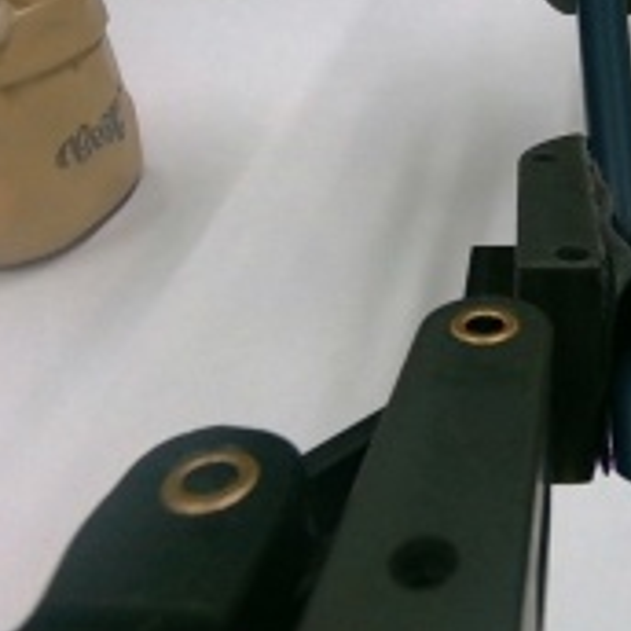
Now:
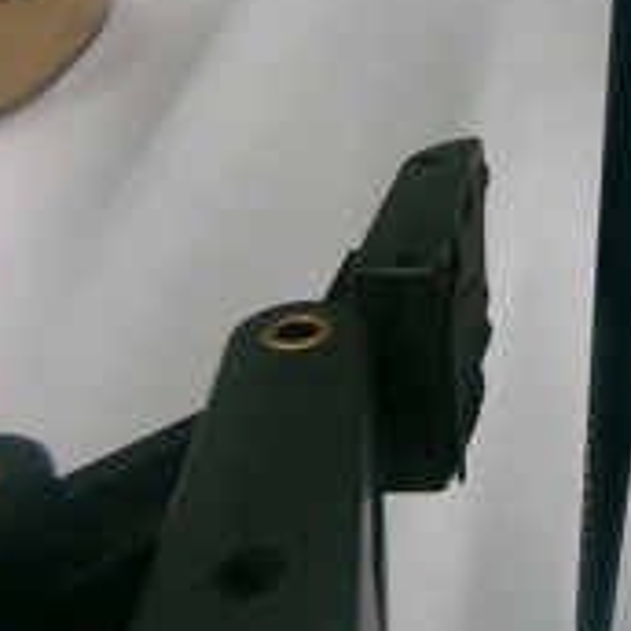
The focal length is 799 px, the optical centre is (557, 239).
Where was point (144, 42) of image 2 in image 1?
[169, 201]
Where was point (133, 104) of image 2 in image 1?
[160, 249]
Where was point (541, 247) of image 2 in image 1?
hidden
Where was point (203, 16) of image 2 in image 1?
[218, 180]
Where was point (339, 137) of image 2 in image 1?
[332, 269]
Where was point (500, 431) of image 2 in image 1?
hidden
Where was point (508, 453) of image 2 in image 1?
hidden
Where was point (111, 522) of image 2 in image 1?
on the gripper
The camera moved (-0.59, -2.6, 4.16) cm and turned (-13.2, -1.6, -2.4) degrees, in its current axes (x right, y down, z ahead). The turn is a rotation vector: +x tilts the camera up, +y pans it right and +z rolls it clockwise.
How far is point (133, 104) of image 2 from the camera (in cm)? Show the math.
In image 1: (160, 249)
Lens distortion: small
Without the rotation = (160, 249) rotated by (13.2, 1.6, 2.4) degrees = (181, 47)
Parallax in y = 47 − 104 = -57 px
Pixels from centre = 47 − 239 = -192 px
Depth = (focal length × move down − pixels from centre × move ahead) ÷ parallax = (799 × (-2.6) − (-192) × 4.16) ÷ (-57) = (-2077.4 − (-798.72)) ÷ (-57) = -1278.68 ÷ (-57) = 22.4 cm
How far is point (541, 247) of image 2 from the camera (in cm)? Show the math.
In image 1: hidden, so can't triangulate
Depth ≈ 20.5 cm
